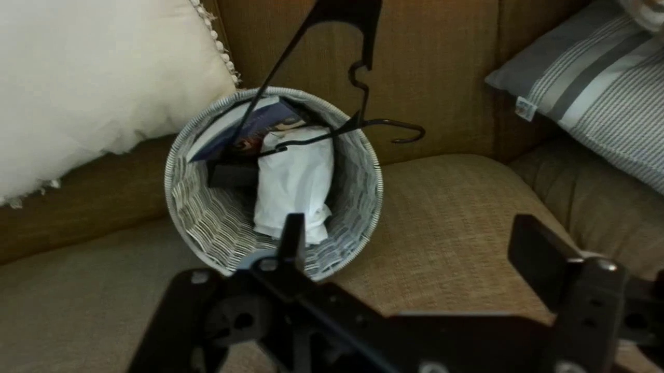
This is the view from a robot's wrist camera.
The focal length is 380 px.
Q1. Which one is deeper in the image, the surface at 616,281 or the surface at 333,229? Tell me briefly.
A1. That's the surface at 333,229.

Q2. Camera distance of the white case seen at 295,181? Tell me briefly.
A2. Roughly 59.9 centimeters from the viewpoint.

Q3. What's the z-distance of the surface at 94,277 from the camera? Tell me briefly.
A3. It's about 60.1 centimeters away.

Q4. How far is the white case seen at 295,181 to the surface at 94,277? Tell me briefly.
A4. ~35.2 centimeters

